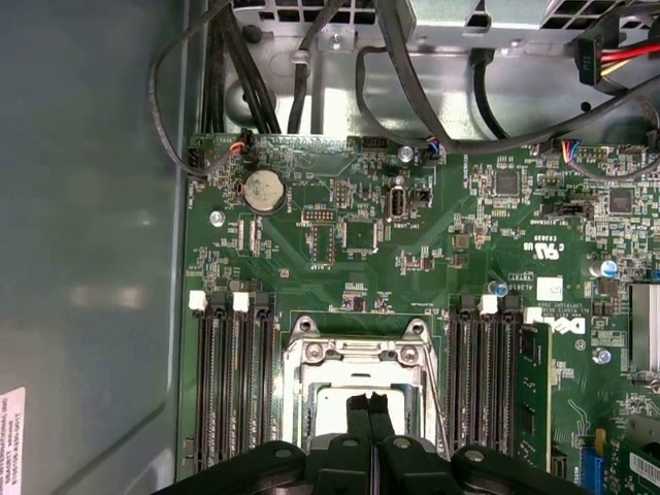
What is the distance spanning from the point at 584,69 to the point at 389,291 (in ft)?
0.432

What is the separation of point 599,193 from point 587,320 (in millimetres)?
65

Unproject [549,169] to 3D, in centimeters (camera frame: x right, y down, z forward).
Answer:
(11.3, -4.4, 20.6)

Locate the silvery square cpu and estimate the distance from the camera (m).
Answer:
(331,406), 0.194 m

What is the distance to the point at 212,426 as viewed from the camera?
0.659 ft

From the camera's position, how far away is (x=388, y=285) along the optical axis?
0.205m

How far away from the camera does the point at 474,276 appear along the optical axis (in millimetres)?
205

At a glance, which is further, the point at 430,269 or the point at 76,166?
the point at 430,269

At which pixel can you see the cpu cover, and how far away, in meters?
(357, 357), 0.197 meters

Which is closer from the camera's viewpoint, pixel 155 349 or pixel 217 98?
pixel 155 349

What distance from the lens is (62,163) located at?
0.116m

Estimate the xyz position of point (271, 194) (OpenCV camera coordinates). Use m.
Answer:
(-0.027, -0.030, 0.200)

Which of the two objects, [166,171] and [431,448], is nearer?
[431,448]

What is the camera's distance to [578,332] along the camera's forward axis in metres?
0.203

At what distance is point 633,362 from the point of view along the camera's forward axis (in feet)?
0.663

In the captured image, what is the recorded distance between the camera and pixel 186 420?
0.201 meters

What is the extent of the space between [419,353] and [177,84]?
175 mm

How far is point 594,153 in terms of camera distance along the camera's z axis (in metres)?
0.207

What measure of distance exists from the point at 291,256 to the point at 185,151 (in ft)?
0.246
